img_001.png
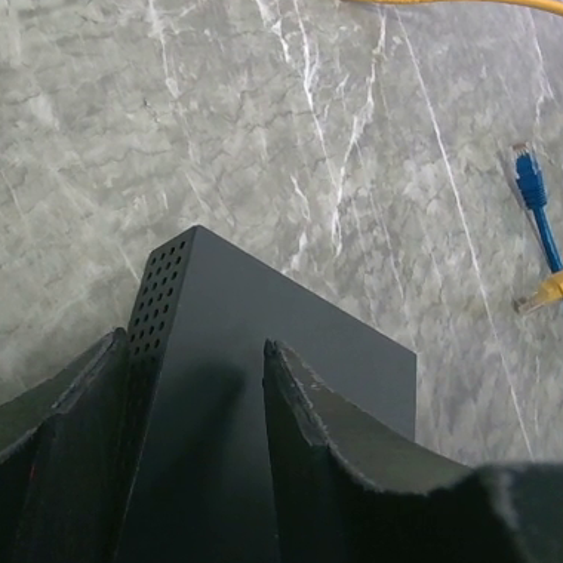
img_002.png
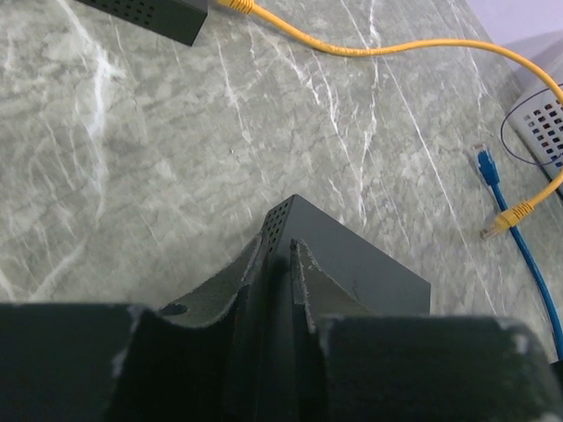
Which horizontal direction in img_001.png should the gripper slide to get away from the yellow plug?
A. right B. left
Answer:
B
